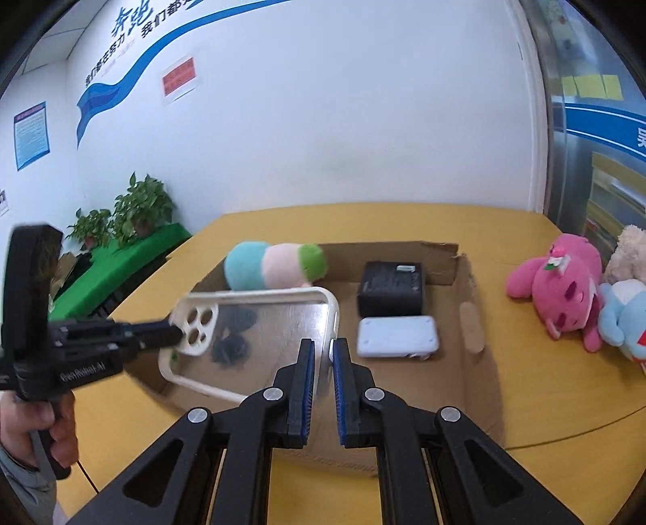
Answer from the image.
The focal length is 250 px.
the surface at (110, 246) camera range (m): 1.21
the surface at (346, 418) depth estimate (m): 0.07
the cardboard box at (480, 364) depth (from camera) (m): 0.22
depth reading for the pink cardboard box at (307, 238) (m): Pink cardboard box not visible.
